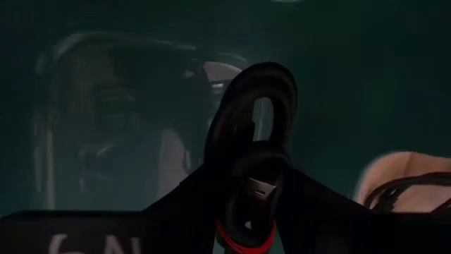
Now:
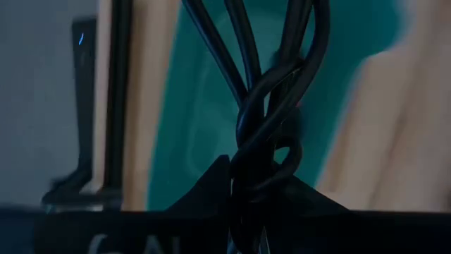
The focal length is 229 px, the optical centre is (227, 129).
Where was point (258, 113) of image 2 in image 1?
moved
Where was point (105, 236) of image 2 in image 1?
on the gripper
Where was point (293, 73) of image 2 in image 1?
moved
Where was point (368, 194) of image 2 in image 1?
out of view
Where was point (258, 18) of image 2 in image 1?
[167, 54]
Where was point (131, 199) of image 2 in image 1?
out of view
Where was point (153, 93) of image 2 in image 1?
out of view
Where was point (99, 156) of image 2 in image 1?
out of view
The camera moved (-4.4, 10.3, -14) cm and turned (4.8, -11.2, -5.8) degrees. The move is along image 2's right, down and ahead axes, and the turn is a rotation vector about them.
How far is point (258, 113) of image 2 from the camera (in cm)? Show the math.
In image 1: it moved, so can't triangulate
Depth by eye ≈ 9.2 cm
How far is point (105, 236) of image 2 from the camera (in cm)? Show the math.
In image 1: it moves with the camera, so can't triangulate
Depth by eye ≈ 3.5 cm
